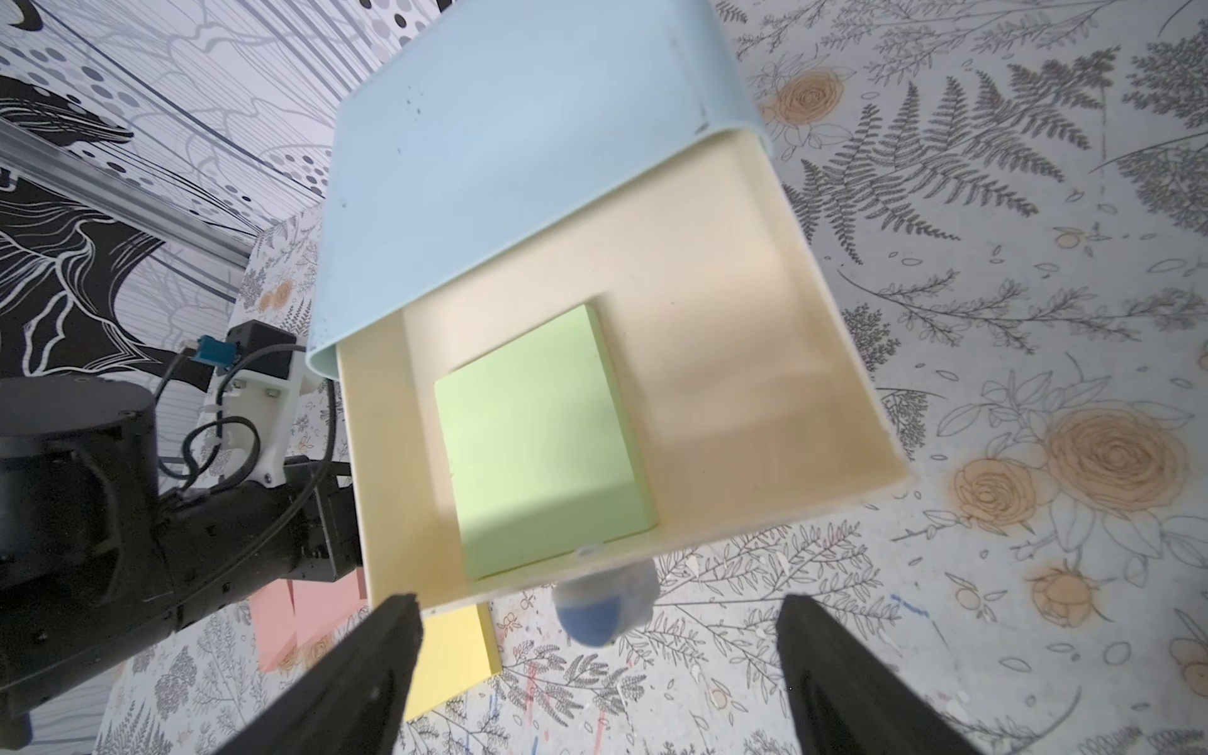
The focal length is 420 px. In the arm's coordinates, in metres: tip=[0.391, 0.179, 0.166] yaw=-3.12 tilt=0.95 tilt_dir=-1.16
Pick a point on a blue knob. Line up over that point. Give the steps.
Blue knob: at (605, 606)
Going straight down, the gripper lands at: (651, 608)
Gap right in the picture ≈ -0.009 m
Gap up in the picture ≈ 0.000 m
Picture right, in the arm's axes = (cos(yaw), sin(yaw)) = (cos(-3.12), sin(-3.12)) = (-1.000, -0.022)
Picture up, in the arm's axes = (-sin(yaw), cos(yaw)) = (0.022, -1.000)
Move = gap right * picture right + gap up * picture up = -0.009 * (-1.000, -0.022) + 0.000 * (0.022, -1.000) = (0.009, 0.000) m
Goal = tip + move = (0.391, 0.179) + (0.009, 0.000) = (0.400, 0.179) m
Distance to move = sqrt(0.009^2 + 0.000^2) = 0.009 m
Lined up already (within 0.02 m)? 0.009 < 0.02, so yes
